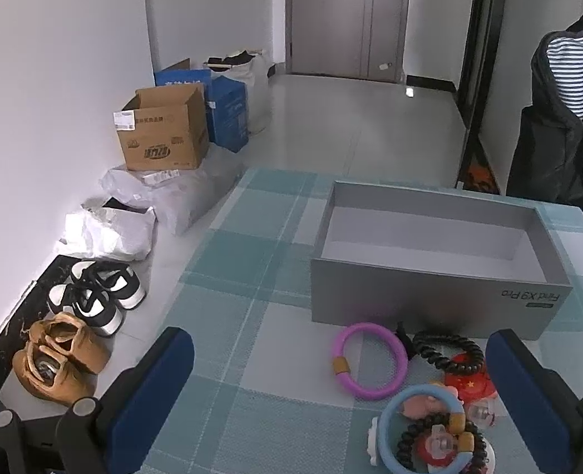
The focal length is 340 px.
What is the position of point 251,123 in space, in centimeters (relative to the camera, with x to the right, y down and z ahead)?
(-18.8, -50.2, 146.1)

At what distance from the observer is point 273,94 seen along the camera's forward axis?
1988 millimetres

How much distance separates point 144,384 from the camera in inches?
3.08

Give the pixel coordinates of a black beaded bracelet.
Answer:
(447, 349)

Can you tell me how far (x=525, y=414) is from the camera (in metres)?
0.067

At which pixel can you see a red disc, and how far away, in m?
(469, 378), 0.190 m

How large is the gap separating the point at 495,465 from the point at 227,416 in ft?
0.554

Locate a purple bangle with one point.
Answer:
(370, 360)

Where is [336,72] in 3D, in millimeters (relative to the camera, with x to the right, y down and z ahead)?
(298, -1199, 2284)

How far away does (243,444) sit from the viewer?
177 millimetres

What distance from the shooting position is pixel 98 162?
0.961 metres

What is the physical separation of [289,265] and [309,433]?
14.5 centimetres

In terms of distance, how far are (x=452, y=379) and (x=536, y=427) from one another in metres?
0.146

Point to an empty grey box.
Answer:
[436, 264]

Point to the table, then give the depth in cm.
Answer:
(255, 303), 26.2 cm

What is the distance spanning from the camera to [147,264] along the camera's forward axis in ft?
2.959

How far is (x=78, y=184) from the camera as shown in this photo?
35.37 inches

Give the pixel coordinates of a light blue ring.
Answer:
(419,434)

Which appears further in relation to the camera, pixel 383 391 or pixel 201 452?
pixel 383 391

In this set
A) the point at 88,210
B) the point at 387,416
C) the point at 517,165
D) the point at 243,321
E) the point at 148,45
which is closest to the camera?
the point at 387,416

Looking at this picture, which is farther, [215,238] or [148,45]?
[148,45]

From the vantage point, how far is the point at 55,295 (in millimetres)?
752

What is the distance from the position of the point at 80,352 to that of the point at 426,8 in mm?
2487
